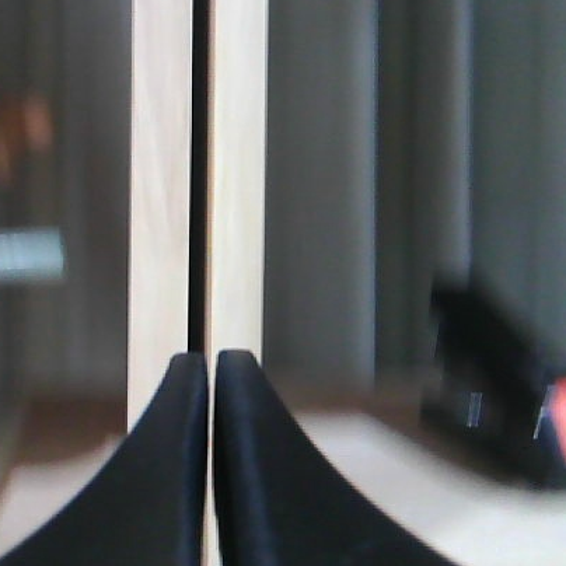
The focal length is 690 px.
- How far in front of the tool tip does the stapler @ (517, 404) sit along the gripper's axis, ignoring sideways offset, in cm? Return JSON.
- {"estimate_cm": 20.7}
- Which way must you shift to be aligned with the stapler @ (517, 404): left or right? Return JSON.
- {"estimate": "right"}
